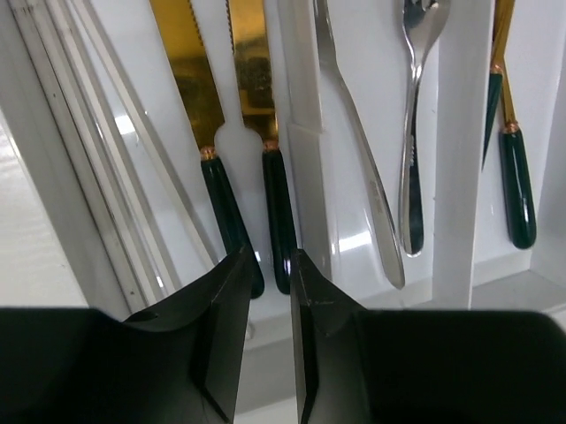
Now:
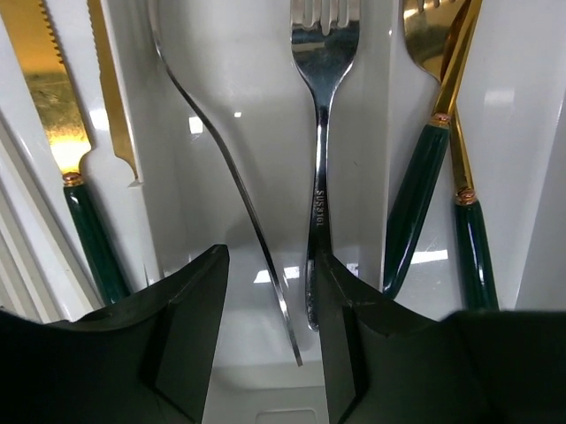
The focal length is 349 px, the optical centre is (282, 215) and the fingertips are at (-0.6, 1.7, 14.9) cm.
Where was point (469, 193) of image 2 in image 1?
[513, 124]
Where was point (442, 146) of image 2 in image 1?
[498, 89]
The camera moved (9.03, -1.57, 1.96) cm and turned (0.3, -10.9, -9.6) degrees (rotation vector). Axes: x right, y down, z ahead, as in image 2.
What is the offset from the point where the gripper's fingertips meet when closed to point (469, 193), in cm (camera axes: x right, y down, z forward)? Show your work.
Same point in image 1: (513, 124)
Lens distortion: small
With the camera's turn undone = (513, 124) rotated by (-0.3, 10.9, 9.6) degrees = (638, 163)
Parallax in x = 638 - 469 = 169 px
Pixels from centre = 638 - 282 = 356 px
Depth = (focal length * move right - pixels from centre * move ahead) / parallax = (349 * 9.03 - 356 * 1.96) / 169 = (3151.47 - 697.76) / 169 = 2453.71 / 169 = 14.5 cm
Right of the camera = (x - centre x) * depth / focal length = (469 - 282) * 14.5 / 349 = 7.8 cm
Down from the camera = (y - centre y) * depth / focal length = (193 - 215) * 14.5 / 349 = -0.9 cm
From the fingertips = (right, down, depth) - fingertips = (7.8, -0.9, 14.5) - (-0.6, 1.7, 14.9) = (8.4, -2.6, -0.4) cm
Would closing now pinch that exact spot? no
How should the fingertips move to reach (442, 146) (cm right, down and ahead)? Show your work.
Same point in image 1: (498, 89)
Lens distortion: small
With the camera's turn undone = (498, 89) rotated by (-0.3, 10.9, 9.6) degrees = (625, 121)
Parallax in x = 625 - 442 = 183 px
Pixels from centre = 625 - 282 = 343 px
Depth = (focal length * move right - pixels from centre * move ahead) / parallax = (349 * 9.03 - 343 * 1.96) / 183 = (3151.47 - 672.28) / 183 = 2479.19 / 183 = 13.5 cm
Right of the camera = (x - centre x) * depth / focal length = (442 - 282) * 13.5 / 349 = 6.2 cm
Down from the camera = (y - centre y) * depth / focal length = (146 - 215) * 13.5 / 349 = -2.7 cm
From the fingertips = (right, down, depth) - fingertips = (6.2, -2.7, 13.5) - (-0.6, 1.7, 14.9) = (6.8, -4.4, -1.4) cm
Would closing now pinch that exact spot? no
